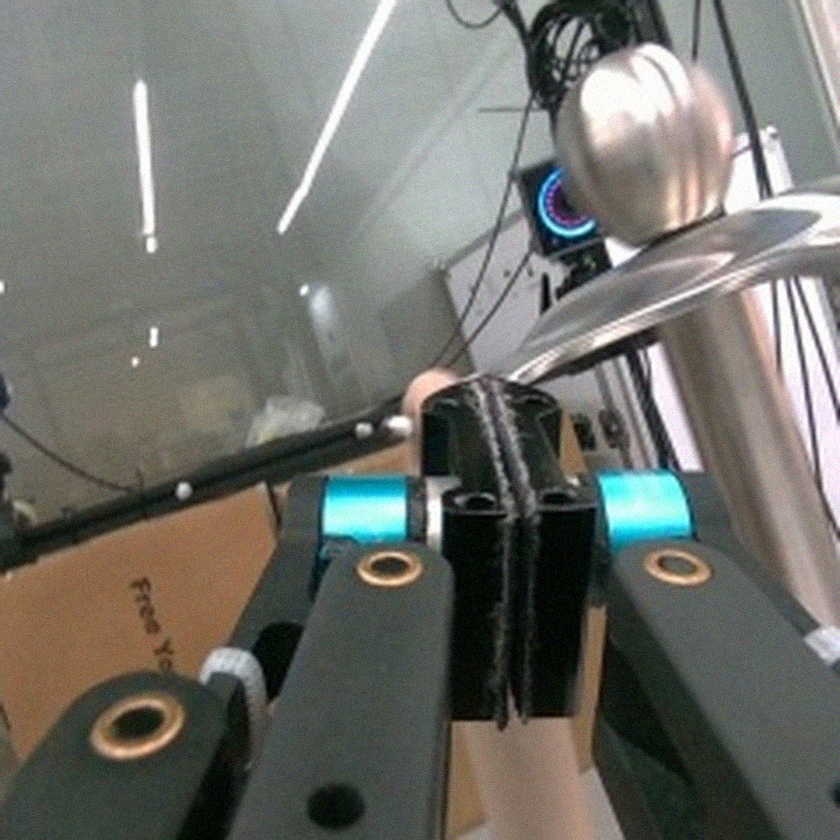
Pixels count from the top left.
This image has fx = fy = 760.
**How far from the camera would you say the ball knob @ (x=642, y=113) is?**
Roughly 13.6cm from the viewpoint.

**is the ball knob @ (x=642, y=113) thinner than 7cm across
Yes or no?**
Yes

